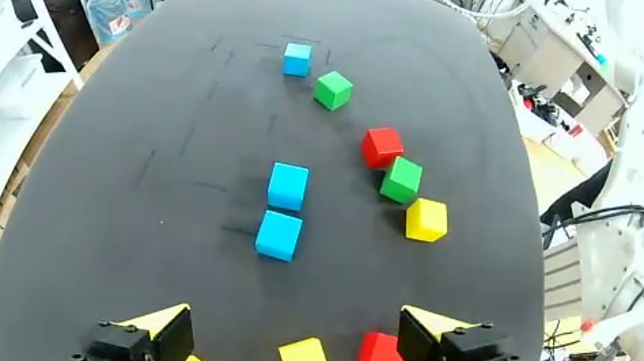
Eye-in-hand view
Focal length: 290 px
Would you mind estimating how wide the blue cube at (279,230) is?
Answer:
30 millimeters.
